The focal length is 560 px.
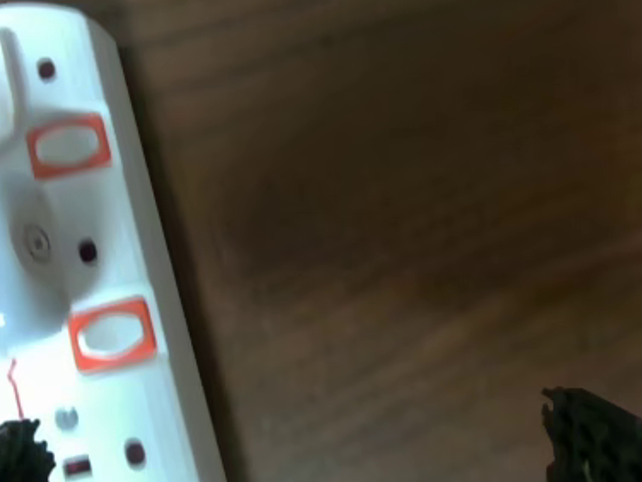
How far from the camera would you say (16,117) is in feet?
0.487

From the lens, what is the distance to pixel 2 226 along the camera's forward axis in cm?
11.7

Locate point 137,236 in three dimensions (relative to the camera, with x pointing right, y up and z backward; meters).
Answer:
(-0.051, 0.001, -0.149)

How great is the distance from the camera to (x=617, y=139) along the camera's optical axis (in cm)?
14.9

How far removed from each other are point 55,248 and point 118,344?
30 millimetres

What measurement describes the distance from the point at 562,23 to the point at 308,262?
9.4 cm

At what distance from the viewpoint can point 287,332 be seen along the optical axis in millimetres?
158

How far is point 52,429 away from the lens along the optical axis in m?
0.138

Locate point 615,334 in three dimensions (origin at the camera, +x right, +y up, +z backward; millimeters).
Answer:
(74, -23, -145)

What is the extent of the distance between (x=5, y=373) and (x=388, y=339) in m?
0.104

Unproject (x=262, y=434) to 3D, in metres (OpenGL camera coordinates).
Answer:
(-0.017, -0.055, -0.156)

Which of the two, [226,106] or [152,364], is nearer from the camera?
[152,364]

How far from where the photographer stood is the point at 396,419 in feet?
0.495

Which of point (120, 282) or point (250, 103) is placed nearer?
point (120, 282)

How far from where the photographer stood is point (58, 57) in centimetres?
15.3

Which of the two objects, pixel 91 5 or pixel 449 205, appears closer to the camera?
pixel 449 205

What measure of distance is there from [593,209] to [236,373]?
0.106 metres

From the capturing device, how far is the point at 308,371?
15.6 cm

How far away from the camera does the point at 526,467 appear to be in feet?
0.475

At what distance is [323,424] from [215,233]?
0.207 feet

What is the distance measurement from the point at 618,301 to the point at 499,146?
5.0 centimetres
